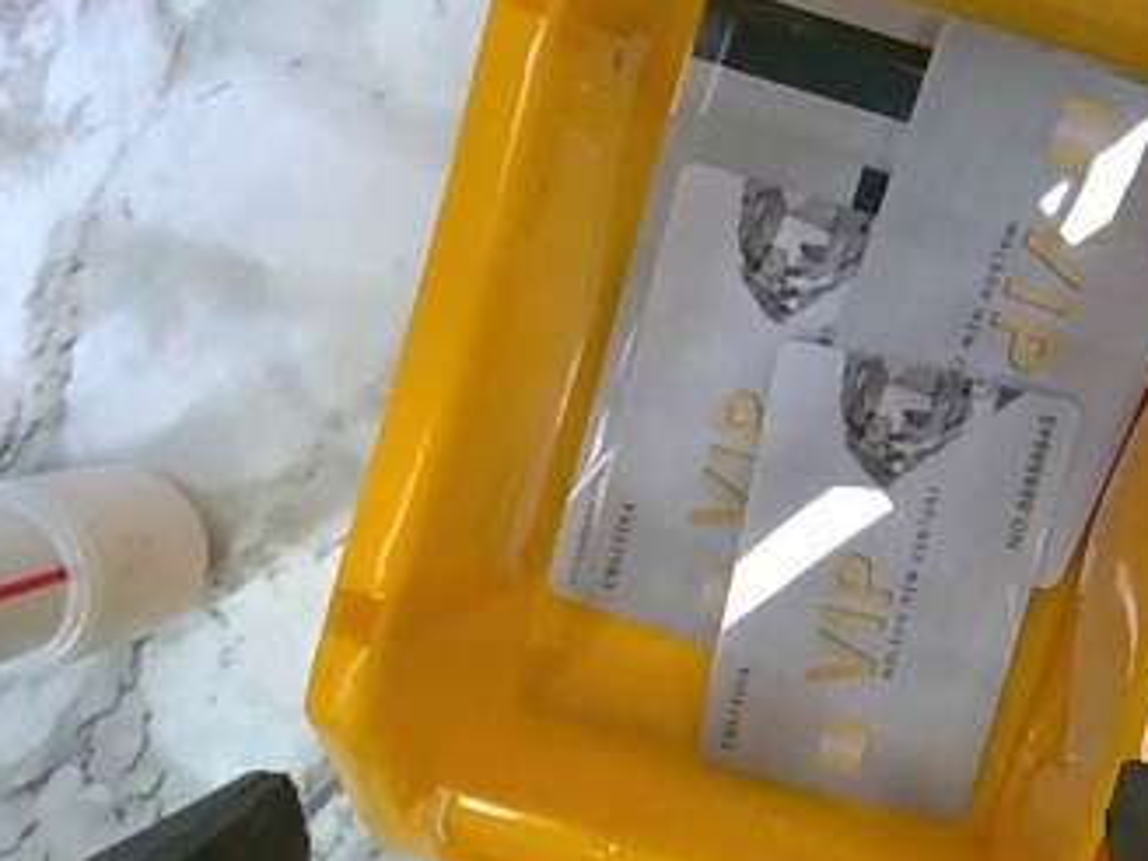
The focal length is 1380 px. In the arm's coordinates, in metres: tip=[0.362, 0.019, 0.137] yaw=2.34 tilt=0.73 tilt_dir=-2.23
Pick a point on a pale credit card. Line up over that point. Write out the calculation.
Pale credit card: at (908, 481)
Where the gripper would land: (801, 631)
Gap right in the image ≈ 0.020 m
Gap up in the image ≈ 0.028 m
Image right, in the arm's axes = (cos(yaw), sin(yaw)) = (cos(2.34), sin(2.34)) = (-0.696, 0.718)
Image up, in the arm's axes = (-sin(yaw), cos(yaw)) = (-0.718, -0.696)
Move = gap right × image right + gap up × image up = 0.020 × (-0.696, 0.718) + 0.028 × (-0.718, -0.696) = (-0.034, -0.005) m
Goal = tip + move = (0.362, 0.019) + (-0.034, -0.005) = (0.328, 0.014) m
Distance to move = √((-0.034)² + (-0.005)²) = 0.034 m
Already lined up (within 0.02 m)? 0.034 ≥ 0.02, so no
